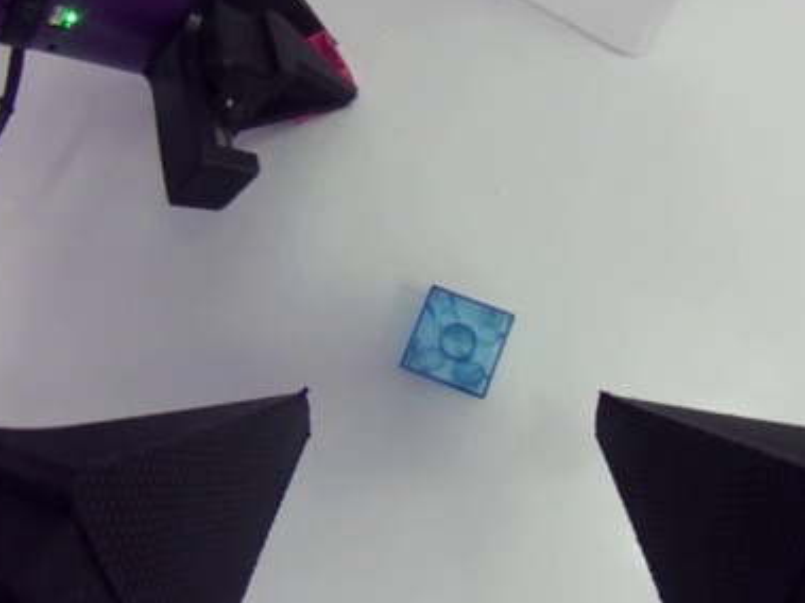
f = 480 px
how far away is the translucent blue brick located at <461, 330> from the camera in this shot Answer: Approximately 16.9 cm.
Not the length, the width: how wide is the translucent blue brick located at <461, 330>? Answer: Just about 3.1 cm.
